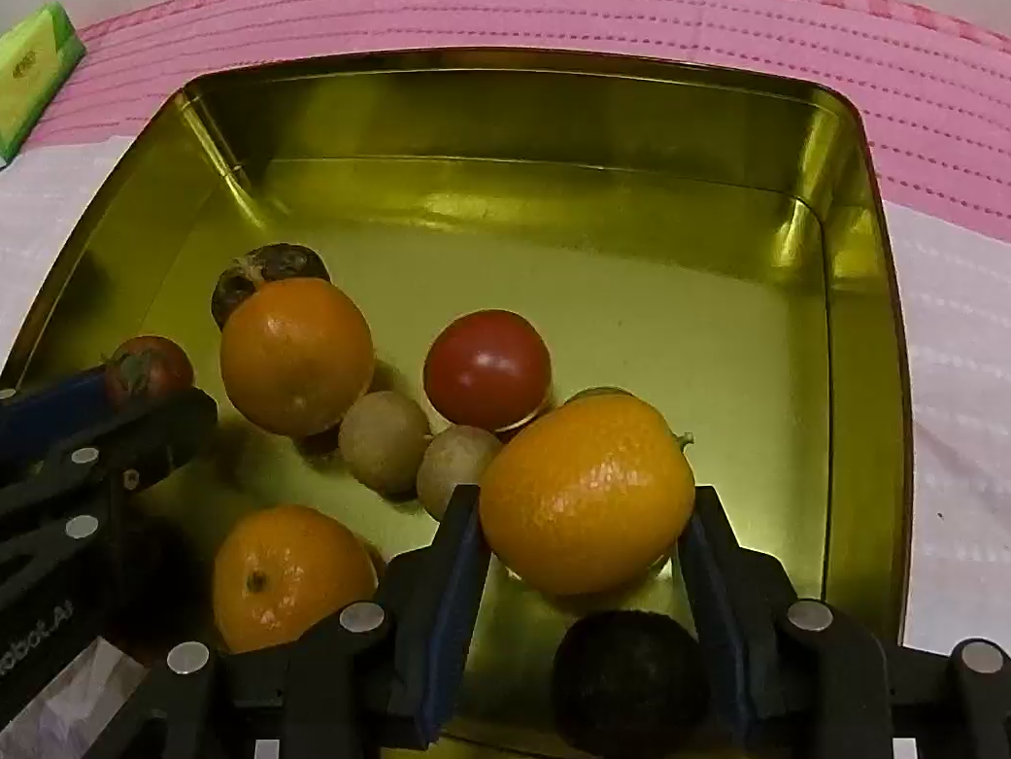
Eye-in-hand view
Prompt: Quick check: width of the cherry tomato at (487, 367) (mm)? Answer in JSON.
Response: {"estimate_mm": 30}

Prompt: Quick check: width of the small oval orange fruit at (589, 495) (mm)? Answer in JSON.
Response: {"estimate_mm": 38}

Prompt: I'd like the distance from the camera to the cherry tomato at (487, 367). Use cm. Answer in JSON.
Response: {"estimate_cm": 13.5}

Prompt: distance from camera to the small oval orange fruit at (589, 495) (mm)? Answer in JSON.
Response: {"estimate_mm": 98}

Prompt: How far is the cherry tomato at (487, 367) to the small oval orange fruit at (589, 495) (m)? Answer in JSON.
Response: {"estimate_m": 0.048}

